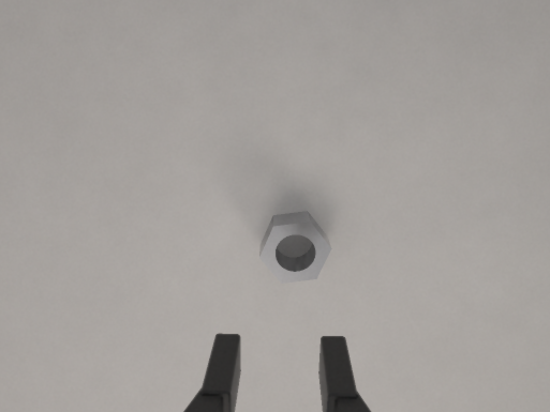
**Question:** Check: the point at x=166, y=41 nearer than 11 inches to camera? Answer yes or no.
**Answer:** yes

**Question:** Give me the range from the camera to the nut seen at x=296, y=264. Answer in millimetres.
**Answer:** about 179 millimetres

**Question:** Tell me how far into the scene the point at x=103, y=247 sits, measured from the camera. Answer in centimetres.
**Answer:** about 18.4 centimetres

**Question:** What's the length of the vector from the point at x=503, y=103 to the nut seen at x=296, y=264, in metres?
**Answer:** about 0.107 metres

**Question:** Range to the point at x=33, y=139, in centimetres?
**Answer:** about 16.9 centimetres

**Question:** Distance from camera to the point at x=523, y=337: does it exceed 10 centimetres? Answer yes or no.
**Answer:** yes

